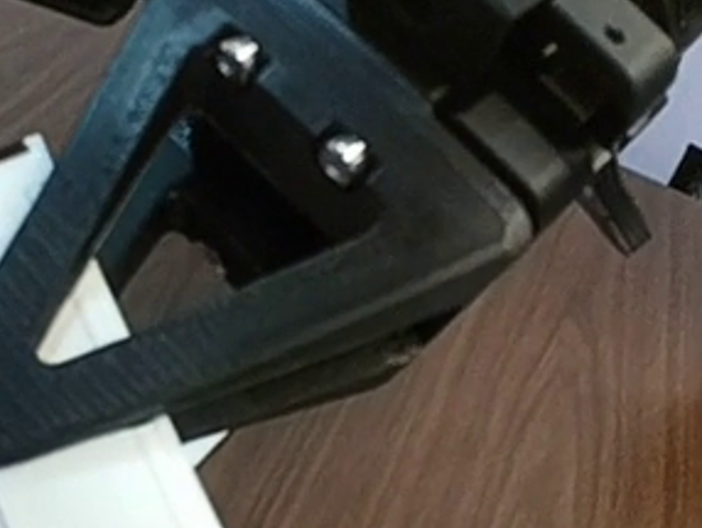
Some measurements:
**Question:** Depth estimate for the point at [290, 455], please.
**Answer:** about 12 in

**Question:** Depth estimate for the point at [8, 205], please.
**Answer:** about 5 in

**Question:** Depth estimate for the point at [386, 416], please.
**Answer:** about 13 in

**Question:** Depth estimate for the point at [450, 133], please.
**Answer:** about 4 in

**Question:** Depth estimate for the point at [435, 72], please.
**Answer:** about 4 in

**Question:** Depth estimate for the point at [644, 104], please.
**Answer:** about 4 in

